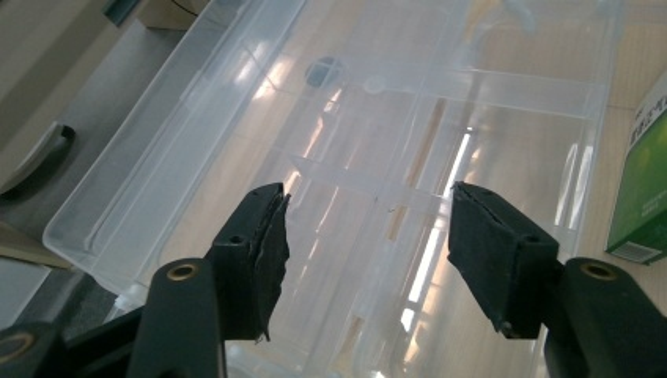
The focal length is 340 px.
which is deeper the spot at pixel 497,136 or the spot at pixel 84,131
the spot at pixel 84,131

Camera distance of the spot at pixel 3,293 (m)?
around 1.050 m

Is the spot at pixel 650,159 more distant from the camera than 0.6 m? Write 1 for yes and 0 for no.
0

